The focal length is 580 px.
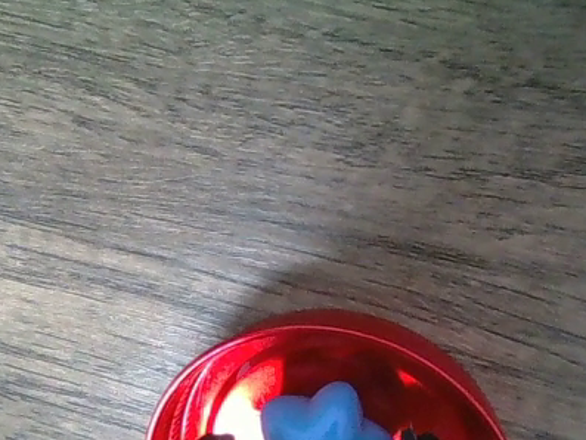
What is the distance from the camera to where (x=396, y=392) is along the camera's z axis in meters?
0.096

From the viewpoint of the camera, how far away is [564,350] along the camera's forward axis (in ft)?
0.297

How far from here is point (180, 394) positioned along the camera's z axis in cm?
10.1

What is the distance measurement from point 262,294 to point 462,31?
0.054 metres

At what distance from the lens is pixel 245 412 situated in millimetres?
105

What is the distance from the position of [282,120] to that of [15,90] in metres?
0.051

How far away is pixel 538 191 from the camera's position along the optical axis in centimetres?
8.8

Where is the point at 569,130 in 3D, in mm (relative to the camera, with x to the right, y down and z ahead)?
(41, -13, 85)

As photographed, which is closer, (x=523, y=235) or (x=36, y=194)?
(x=523, y=235)

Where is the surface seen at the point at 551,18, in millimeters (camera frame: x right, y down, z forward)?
(37, -29, 84)

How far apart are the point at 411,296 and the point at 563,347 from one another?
2.6 cm

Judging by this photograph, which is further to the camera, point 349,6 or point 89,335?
point 89,335

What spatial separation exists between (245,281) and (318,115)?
1.23 inches

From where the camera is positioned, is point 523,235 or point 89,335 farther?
point 89,335

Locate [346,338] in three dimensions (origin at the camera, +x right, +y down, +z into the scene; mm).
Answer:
(9, 20, 96)

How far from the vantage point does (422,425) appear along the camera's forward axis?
96 mm

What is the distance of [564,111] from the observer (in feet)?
0.279

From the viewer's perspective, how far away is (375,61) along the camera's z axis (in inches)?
3.57

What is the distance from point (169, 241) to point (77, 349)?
31mm

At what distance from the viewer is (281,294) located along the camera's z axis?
101 mm
